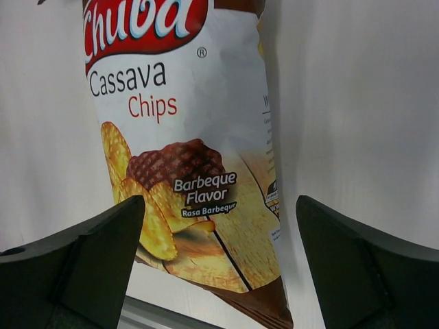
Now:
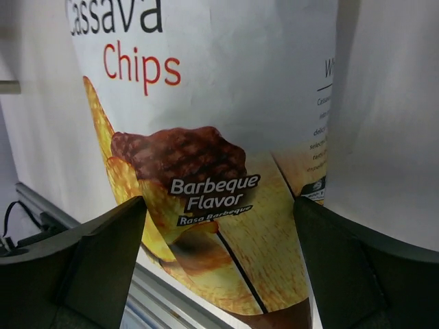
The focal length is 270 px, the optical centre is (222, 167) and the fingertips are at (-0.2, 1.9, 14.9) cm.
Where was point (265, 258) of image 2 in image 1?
[247, 248]
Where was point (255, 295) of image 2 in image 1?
[242, 277]
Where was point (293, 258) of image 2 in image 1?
[267, 245]
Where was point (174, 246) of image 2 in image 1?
[179, 236]
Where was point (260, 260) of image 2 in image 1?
[243, 250]
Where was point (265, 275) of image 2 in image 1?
[248, 261]
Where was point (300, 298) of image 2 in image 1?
[275, 276]
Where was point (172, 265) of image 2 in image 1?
[174, 262]
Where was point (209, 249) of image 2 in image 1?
[207, 242]
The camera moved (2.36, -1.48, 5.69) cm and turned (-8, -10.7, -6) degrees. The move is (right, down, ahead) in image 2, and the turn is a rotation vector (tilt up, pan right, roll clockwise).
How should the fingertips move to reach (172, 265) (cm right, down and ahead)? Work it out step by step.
Match in image 1: (174, 262)
Lens distortion: small
Corrected for the turn = (174, 262) rotated by (8, 10.7, 6) degrees = (219, 217)
Parallax in y = 217 − 265 = -48 px
Pixels from centre = 217 − 167 = 50 px
Depth = (focal length × move down − pixels from centre × move ahead) / parallax = (270 × (-1.48) − 50 × 5.69) / (-48) = (-399.6 − 284.5) / (-48) = -684.1 / (-48) = 14.3 cm
Right of the camera = (x − centre x) × depth / focal length = (172 − 222) × 14.3 / 270 = -2.6 cm
Down from the camera = (y − centre y) × depth / focal length = (265 − 167) × 14.3 / 270 = 5.2 cm
Offset = (right, down, depth) − fingertips = (-2.6, 5.2, 14.3) − (-0.2, 1.9, 14.9) = (-2.4, 3.3, -0.6) cm
Between the fingers? maybe
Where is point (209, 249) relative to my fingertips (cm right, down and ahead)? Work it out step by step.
Match in image 1: (207, 242)
Lens distortion: small
Corrected for the turn = (207, 242) rotated by (8, 10.7, 6) degrees = (252, 204)
Parallax in y = 204 − 249 = -45 px
Pixels from centre = 204 − 167 = 37 px
Depth = (focal length × move down − pixels from centre × move ahead) / parallax = (270 × (-1.48) − 37 × 5.69) / (-45) = (-399.6 − 210.53) / (-45) = -610.13 / (-45) = 13.6 cm
Right of the camera = (x − centre x) × depth / focal length = (209 − 222) × 13.6 / 270 = -0.7 cm
Down from the camera = (y − centre y) × depth / focal length = (249 − 167) × 13.6 / 270 = 4.1 cm
Offset = (right, down, depth) − fingertips = (-0.7, 4.1, 13.6) − (-0.2, 1.9, 14.9) = (-0.5, 2.2, -1.3) cm
Between the fingers? maybe
